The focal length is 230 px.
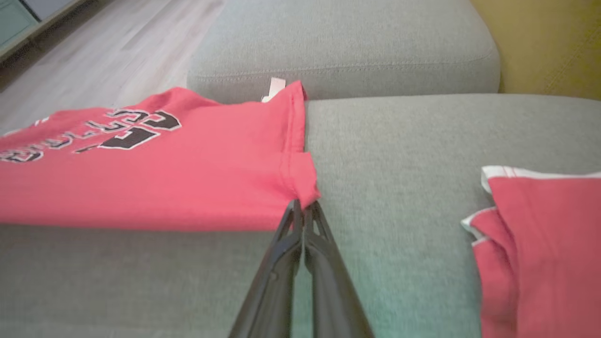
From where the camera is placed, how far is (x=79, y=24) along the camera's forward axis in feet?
5.827

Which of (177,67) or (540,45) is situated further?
(177,67)

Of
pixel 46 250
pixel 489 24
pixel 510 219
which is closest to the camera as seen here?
pixel 510 219

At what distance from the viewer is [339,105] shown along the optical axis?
264mm

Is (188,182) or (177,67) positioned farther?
(177,67)

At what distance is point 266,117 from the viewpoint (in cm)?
23.7

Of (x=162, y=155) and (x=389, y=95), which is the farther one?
(x=389, y=95)

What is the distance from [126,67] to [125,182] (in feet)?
4.731

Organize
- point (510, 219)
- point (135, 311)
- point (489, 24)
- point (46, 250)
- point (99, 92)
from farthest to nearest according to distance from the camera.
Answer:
point (99, 92)
point (489, 24)
point (46, 250)
point (135, 311)
point (510, 219)

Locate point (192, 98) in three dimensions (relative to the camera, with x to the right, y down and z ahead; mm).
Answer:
(-125, -103, 266)

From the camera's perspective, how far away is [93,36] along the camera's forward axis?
5.107 ft

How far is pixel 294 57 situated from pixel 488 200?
0.332m

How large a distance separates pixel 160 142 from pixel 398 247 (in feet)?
0.725

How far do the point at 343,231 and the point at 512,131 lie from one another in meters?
0.191

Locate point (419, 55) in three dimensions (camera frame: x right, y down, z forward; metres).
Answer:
(0.176, -0.197, 0.338)

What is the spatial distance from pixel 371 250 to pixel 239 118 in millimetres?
182

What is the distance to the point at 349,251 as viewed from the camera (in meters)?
0.153

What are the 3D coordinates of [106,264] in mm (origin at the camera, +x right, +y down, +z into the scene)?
(-146, 58, 169)

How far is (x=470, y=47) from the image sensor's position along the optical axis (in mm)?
337

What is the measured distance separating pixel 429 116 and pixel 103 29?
92.45 inches

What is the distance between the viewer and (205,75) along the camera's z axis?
0.398 meters

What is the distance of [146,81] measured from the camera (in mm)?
1079

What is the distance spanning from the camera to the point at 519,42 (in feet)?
1.102
